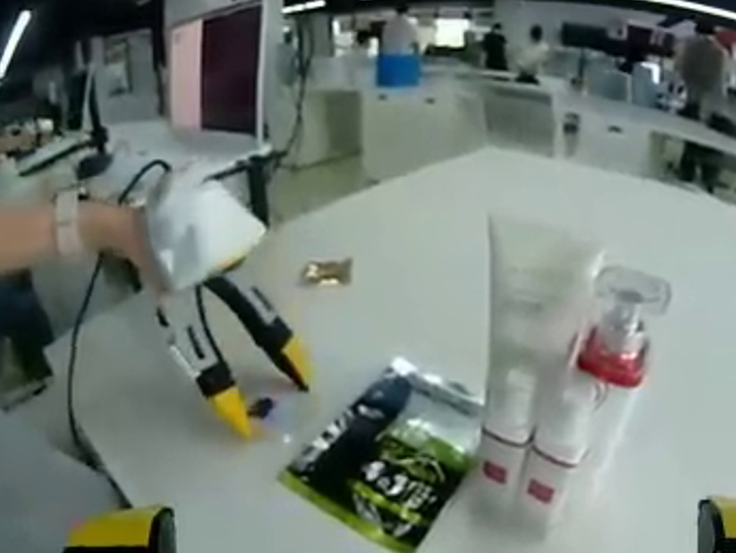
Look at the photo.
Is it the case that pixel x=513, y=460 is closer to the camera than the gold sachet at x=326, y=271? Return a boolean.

true

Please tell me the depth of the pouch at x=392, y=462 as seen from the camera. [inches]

About 12.0 in.

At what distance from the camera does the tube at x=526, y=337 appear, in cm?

The camera is 22.5 cm from the tube at x=526, y=337.

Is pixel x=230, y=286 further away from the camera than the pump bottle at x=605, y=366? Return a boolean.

true

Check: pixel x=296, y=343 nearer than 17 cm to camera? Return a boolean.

false

